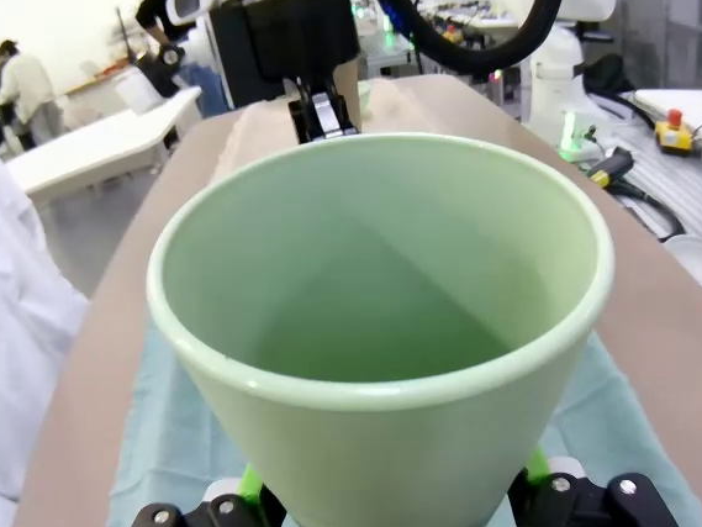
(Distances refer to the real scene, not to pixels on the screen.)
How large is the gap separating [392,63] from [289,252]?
7.322ft

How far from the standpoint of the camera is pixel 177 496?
23.1cm

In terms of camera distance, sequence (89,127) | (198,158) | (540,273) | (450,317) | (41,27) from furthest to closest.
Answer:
(41,27) → (89,127) → (198,158) → (450,317) → (540,273)

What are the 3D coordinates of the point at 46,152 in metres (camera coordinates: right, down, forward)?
(-1.056, -0.394, 1.272)

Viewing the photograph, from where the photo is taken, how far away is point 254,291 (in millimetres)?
110

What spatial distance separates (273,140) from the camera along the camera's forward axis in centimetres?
70.7

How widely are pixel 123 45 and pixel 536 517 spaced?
15.983ft

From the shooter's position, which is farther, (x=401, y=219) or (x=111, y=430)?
(x=111, y=430)

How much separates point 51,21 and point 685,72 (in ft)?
19.001

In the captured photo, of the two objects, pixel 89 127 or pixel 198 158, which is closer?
pixel 198 158

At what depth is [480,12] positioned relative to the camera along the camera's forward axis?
219.1 cm

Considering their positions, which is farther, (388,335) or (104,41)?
(104,41)

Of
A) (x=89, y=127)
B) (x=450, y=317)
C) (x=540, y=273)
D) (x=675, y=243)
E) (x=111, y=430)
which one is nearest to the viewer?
(x=540, y=273)

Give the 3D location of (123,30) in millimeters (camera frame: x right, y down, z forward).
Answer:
(-2257, -2333, 3642)

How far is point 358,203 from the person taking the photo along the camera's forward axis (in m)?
0.116

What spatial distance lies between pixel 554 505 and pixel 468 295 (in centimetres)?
6.1

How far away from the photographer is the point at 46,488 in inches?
10.07

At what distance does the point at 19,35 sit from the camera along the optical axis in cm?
323.5

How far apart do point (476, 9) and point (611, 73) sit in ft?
2.748

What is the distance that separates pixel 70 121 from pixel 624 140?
419.2 cm

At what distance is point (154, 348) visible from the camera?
0.365 metres

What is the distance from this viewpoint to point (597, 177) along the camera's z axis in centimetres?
69.5

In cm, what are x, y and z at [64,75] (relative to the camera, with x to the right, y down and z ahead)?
(-295.4, -196.0, 368.5)
